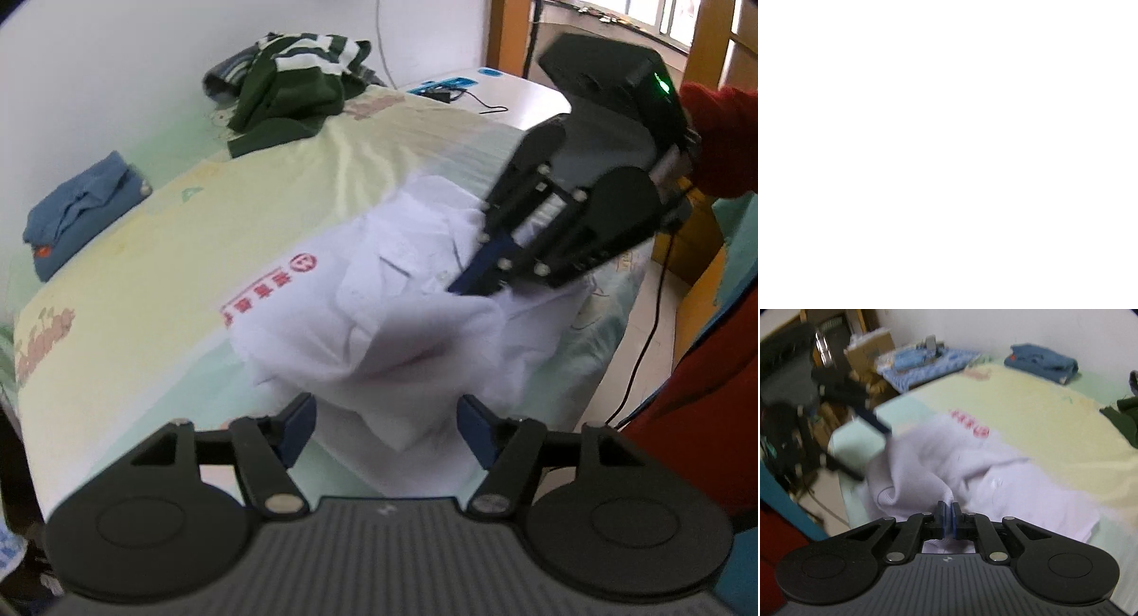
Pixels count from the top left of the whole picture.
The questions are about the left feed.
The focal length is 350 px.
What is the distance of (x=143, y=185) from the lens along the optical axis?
408 millimetres

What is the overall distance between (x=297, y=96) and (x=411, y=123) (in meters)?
0.186

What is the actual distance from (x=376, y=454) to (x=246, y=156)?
0.455m

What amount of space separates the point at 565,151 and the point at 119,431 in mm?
389

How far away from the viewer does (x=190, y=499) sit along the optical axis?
0.052 m

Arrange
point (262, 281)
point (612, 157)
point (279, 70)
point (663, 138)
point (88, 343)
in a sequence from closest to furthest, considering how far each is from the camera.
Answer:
point (663, 138) → point (612, 157) → point (262, 281) → point (88, 343) → point (279, 70)

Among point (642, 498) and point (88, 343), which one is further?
point (88, 343)

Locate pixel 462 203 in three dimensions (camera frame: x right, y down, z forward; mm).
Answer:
(69, -107, 320)

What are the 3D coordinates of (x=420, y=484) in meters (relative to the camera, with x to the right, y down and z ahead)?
(0.019, 0.104, 0.199)

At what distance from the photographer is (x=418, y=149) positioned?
43.5 centimetres

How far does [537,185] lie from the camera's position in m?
0.199

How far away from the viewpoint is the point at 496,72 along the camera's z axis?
1.099 metres

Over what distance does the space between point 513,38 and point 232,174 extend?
148.5 centimetres

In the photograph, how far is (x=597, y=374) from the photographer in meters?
0.239

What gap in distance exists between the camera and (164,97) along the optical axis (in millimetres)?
500

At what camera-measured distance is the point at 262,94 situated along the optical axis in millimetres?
473

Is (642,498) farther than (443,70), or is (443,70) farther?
(443,70)
